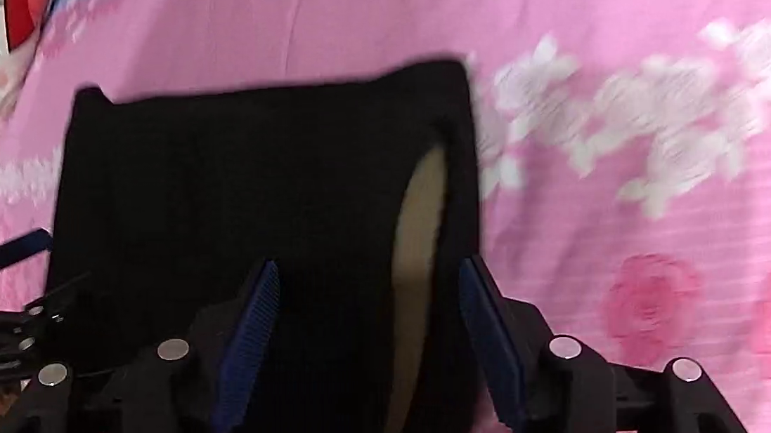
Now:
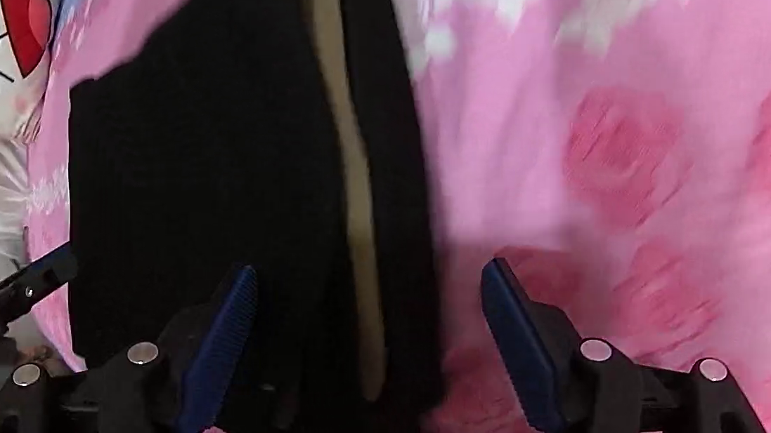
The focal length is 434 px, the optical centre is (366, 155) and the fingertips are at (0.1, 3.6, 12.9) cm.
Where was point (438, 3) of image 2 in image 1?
[515, 133]
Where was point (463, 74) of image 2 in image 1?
[529, 208]
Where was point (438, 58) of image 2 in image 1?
[508, 188]
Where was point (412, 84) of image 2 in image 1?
[481, 202]
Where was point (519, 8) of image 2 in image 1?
[590, 161]
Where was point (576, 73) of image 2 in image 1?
[629, 231]
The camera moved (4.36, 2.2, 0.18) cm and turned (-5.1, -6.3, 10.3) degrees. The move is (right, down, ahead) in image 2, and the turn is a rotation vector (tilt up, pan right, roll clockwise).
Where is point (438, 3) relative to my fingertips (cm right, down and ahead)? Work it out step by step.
In image 1: (515, 133)
Lens distortion: small
Corrected for the turn = (515, 133) rotated by (5.1, 6.3, -10.3) degrees = (562, 60)
Disparity in x = 562 − 438 = 124 px
Pixels from centre = 562 − 366 = 196 px
Depth = (focal length × move right − pixels from centre × move ahead) ÷ disparity = (434 × 4.36 − 196 × 0.18) ÷ 124 = (1892.24 − 35.28) ÷ 124 = 1856.96 ÷ 124 = 15.0 cm
Right of the camera ≈ 2.6 cm
Down from the camera ≈ -5.5 cm
From the fingertips = (right, down, depth) − fingertips = (2.6, -5.5, 15.0) − (0.1, 3.6, 12.9) = (2.5, -9.1, 2.1) cm
Would closing now pinch that exact spot? no
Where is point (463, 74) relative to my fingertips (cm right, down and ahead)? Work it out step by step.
In image 1: (529, 208)
Lens distortion: small
Corrected for the turn = (529, 208) rotated by (5.1, 6.3, -10.3) degrees = (589, 135)
Disparity in x = 589 − 463 = 126 px
Pixels from centre = 589 − 366 = 223 px
Depth = (focal length × move right − pixels from centre × move ahead) ÷ disparity = (434 × 4.36 − 223 × 0.18) ÷ 126 = (1892.24 − 40.14) ÷ 126 = 1852.1 ÷ 126 = 14.7 cm
Right of the camera = (x − centre x) × depth ÷ focal length = (463 − 366) × 14.7 ÷ 434 = 3.3 cm
Down from the camera = (y − centre y) × depth ÷ focal length = (74 − 155) × 14.7 ÷ 434 = -2.7 cm
From the fingertips = (right, down, depth) − fingertips = (3.3, -2.7, 14.7) − (0.1, 3.6, 12.9) = (3.2, -6.3, 1.8) cm
Would closing now pinch that exact spot? no
